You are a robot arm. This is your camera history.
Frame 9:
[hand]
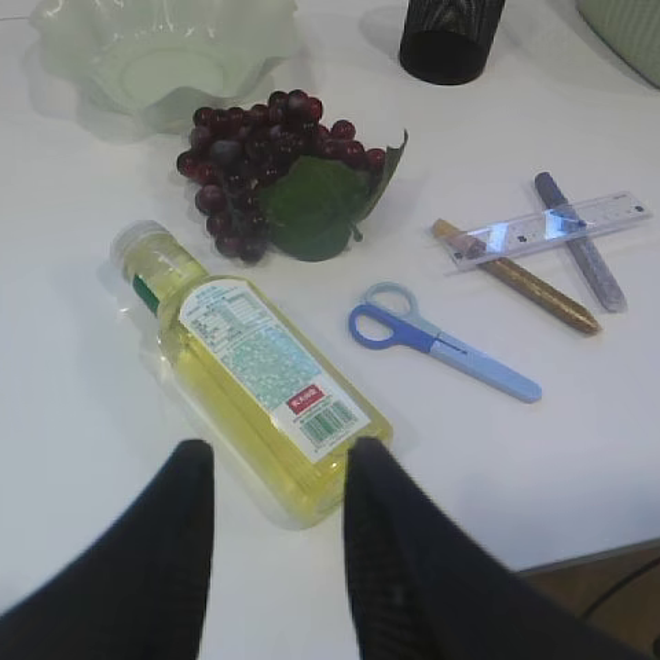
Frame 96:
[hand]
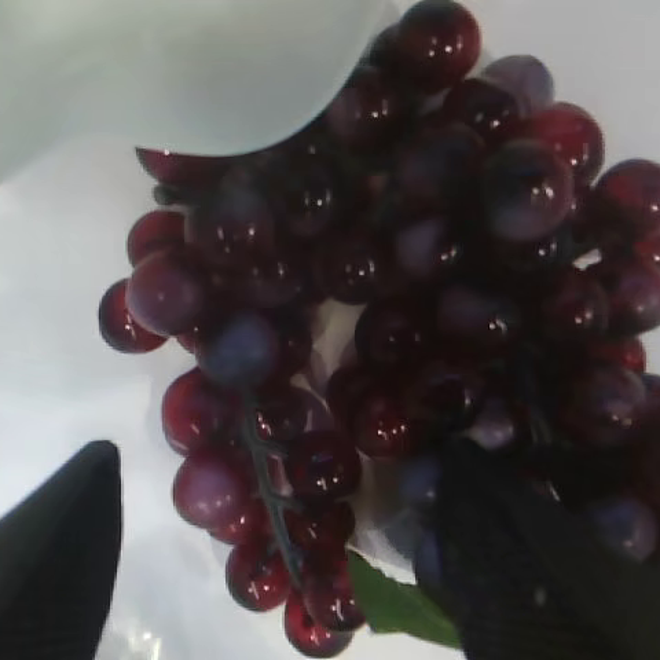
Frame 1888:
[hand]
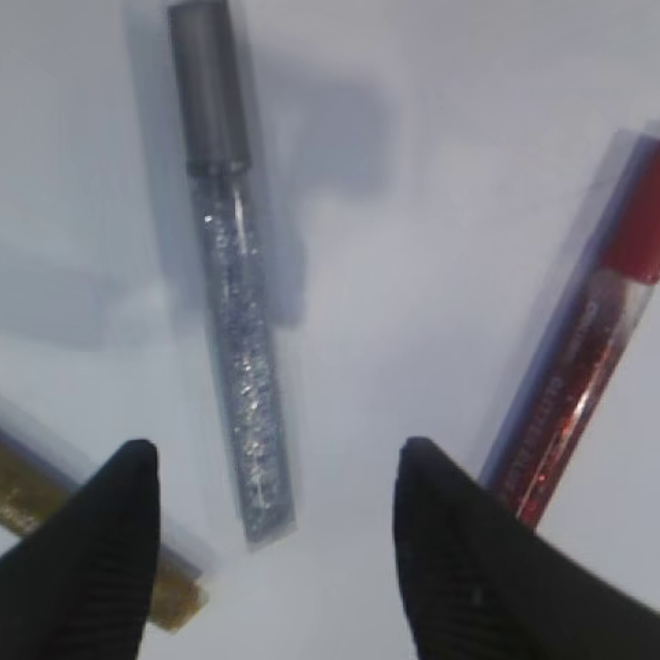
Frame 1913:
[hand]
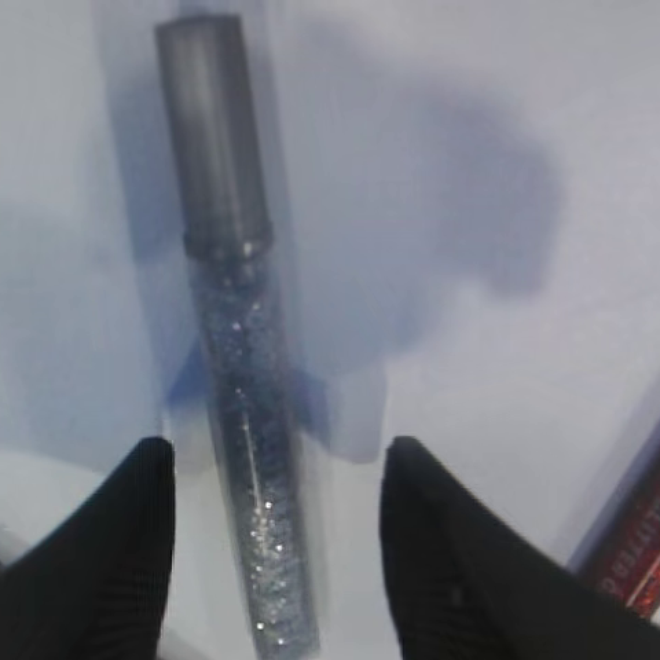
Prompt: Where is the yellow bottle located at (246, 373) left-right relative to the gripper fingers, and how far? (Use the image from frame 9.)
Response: I'd say 14 mm left.

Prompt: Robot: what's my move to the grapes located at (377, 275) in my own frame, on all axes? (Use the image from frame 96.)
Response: It needs 21 mm right, 28 mm up and 35 mm forward.

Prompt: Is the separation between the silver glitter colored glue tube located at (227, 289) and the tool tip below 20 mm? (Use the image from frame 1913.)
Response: No

